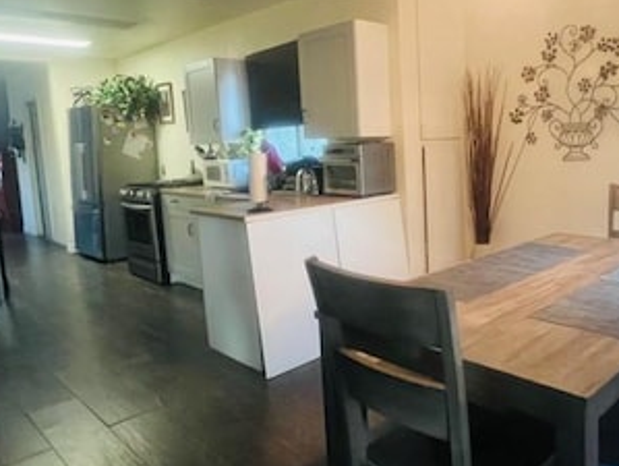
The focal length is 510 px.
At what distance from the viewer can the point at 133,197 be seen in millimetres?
5297

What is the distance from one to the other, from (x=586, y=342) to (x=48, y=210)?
294 inches

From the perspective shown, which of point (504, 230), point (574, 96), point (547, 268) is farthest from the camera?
point (504, 230)

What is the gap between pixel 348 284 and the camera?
3.70 feet

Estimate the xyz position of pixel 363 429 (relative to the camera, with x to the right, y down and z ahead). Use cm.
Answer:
(16, 51, 136)

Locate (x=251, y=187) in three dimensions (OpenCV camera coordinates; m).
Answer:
(-0.31, -0.29, 3.20)

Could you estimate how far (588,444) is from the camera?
987mm

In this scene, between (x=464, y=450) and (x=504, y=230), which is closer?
(x=464, y=450)

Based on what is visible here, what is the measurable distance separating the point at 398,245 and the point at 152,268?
8.70 feet

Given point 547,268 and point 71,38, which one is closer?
point 547,268

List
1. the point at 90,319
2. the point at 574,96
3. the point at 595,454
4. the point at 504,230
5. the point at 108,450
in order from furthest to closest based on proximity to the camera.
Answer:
the point at 90,319, the point at 504,230, the point at 574,96, the point at 108,450, the point at 595,454

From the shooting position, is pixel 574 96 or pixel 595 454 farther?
pixel 574 96

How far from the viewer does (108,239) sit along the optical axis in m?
5.91

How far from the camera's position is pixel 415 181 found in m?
3.44

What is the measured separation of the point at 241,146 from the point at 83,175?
2520mm

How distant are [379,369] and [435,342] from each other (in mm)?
220

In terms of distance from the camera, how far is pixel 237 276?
2.97 m

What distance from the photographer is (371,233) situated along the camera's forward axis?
131 inches

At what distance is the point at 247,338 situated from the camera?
300 cm

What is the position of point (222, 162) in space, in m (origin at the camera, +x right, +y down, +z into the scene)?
(-0.62, -0.56, 4.12)

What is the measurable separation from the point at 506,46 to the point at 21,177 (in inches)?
285

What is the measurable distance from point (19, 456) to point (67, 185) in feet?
15.7

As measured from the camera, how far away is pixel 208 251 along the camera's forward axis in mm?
3168
